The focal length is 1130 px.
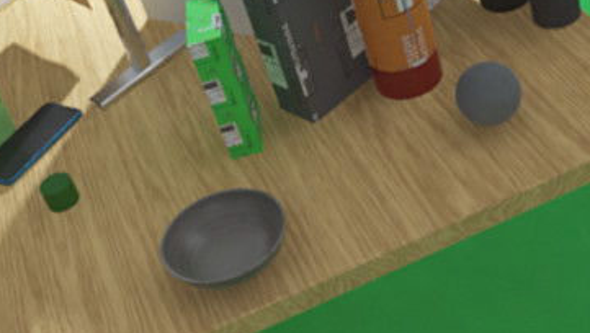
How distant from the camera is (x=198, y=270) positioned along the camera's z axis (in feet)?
3.676

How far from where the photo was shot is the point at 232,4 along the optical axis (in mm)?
1403

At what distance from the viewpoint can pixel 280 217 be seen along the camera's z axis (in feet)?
3.657

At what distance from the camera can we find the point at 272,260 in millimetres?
1071

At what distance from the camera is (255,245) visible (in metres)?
1.126

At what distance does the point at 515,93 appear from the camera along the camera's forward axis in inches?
44.74

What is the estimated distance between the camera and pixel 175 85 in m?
1.388

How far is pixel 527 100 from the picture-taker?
1.190 meters

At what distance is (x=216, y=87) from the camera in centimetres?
118.2
